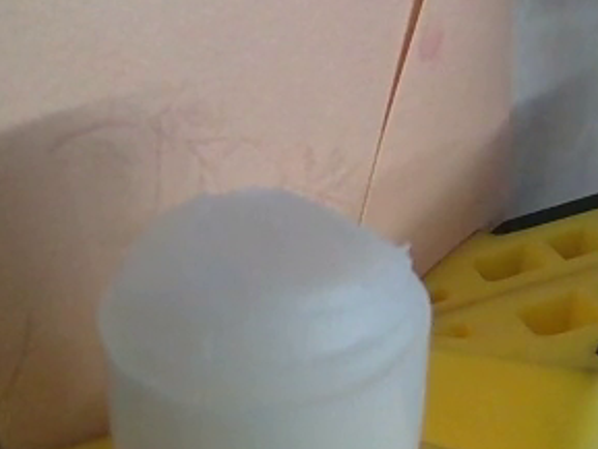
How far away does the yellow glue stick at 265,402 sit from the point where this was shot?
49 millimeters
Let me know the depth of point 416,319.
55 millimeters
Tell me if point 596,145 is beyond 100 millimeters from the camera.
yes
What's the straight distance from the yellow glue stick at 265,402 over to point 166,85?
46 millimeters
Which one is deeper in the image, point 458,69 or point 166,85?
point 458,69
